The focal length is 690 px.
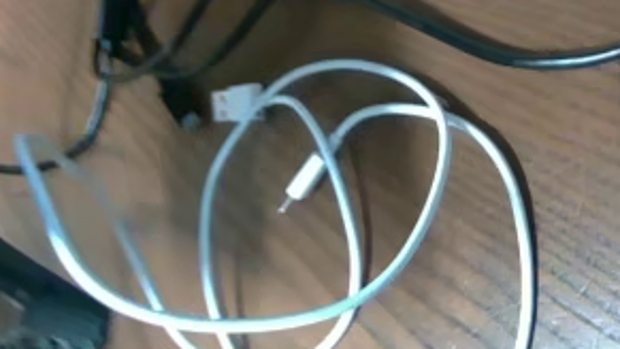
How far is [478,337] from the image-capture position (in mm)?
183

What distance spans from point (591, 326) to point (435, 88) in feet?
0.268

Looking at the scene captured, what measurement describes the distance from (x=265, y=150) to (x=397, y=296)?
81 millimetres

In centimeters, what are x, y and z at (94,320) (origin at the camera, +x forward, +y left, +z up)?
(22.0, 6.5, -4.5)

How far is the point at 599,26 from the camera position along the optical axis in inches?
6.57

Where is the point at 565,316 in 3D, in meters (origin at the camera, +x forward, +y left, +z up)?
(0.165, -0.063, -0.035)

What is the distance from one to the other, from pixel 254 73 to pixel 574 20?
0.130m

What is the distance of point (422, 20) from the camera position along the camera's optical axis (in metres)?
0.205

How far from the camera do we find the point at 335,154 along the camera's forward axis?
0.230m

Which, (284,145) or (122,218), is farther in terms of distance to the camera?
(122,218)

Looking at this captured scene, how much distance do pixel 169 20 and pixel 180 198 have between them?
3.28 inches

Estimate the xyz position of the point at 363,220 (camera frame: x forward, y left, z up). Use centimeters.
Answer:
(21.8, -1.7, -1.4)

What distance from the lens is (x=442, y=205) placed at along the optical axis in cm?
19.6

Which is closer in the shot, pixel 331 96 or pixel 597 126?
pixel 597 126

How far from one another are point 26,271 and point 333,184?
0.098 m

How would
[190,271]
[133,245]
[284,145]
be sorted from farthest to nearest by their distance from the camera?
[133,245] → [190,271] → [284,145]

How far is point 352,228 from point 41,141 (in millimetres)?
245

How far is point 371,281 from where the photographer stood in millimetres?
213

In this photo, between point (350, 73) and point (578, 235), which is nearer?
point (578, 235)

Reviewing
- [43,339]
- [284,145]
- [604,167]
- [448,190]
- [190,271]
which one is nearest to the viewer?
[604,167]

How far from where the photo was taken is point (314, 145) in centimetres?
23.9

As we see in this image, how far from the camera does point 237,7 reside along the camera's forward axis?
280 mm

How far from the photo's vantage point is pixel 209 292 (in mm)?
267
